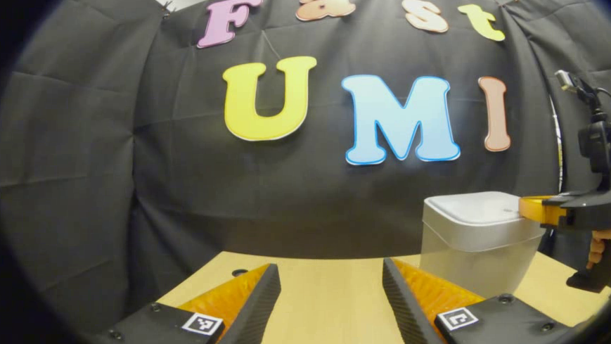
[request] How far does point 188,153 lie from the point of view of this shot? (Unit: m)
[reply] 0.798 m
[request] What's nearer the camera in this picture, point 477,234 or point 212,93?
[reply] point 477,234
[request] Not the pixel distance, the real one: how far is point 164,69 from point 201,300? (Unit: m)
[reply] 1.150 m
[request] Compare the depth of point 201,300 and point 236,67; which is closer to the camera?
[reply] point 201,300
[request] How far from the camera would you say point 192,93 is? (Unit: m)
[reply] 0.790 m
[request] How far do you reckon point 236,67 is from point 192,93? (Unit: m)
[reply] 0.225 m
